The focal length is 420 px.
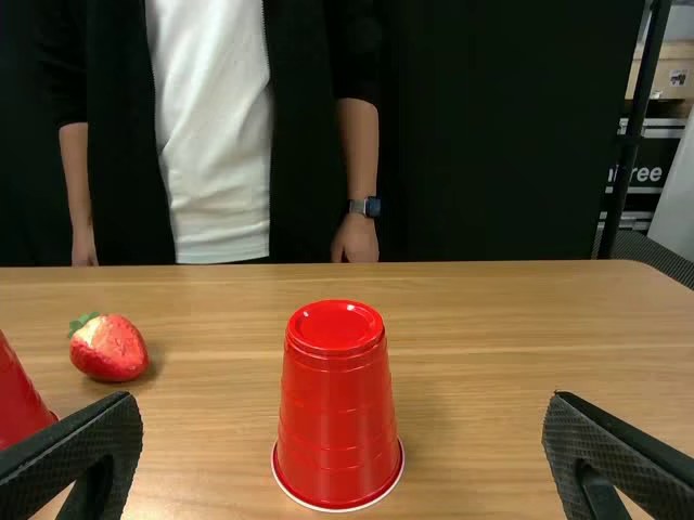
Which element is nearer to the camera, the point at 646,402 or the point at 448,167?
the point at 646,402

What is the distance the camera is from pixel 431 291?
558 millimetres

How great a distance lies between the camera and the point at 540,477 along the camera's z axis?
29.4 centimetres

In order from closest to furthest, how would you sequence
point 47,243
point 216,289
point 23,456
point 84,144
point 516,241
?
point 23,456 → point 216,289 → point 84,144 → point 47,243 → point 516,241

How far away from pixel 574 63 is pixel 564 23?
0.078 meters

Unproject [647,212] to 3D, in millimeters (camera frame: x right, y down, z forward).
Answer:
(1561, -249, 2111)

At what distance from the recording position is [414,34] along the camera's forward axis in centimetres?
78.6

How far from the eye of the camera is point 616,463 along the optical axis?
0.070 meters

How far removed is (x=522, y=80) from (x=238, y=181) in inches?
23.60

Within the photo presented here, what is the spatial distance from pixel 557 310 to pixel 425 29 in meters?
0.578

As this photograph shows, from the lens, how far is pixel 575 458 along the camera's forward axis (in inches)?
3.22

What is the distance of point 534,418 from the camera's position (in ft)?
1.131

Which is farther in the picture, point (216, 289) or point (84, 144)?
point (84, 144)

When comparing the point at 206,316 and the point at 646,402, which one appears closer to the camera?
the point at 646,402

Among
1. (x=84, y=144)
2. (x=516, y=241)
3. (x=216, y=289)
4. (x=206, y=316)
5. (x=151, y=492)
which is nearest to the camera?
(x=151, y=492)

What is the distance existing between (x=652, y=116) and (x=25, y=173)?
98.43 inches

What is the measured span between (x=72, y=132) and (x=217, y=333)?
444mm

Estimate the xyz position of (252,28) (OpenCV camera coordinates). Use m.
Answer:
(-0.120, -0.319, 0.569)

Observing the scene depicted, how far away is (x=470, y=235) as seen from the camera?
37.27 inches

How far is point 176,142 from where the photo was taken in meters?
0.606

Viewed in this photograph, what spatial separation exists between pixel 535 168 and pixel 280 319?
0.685 m

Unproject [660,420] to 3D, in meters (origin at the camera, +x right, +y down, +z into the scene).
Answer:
(0.263, 0.130, 0.341)

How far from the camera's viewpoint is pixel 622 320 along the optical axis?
484 mm
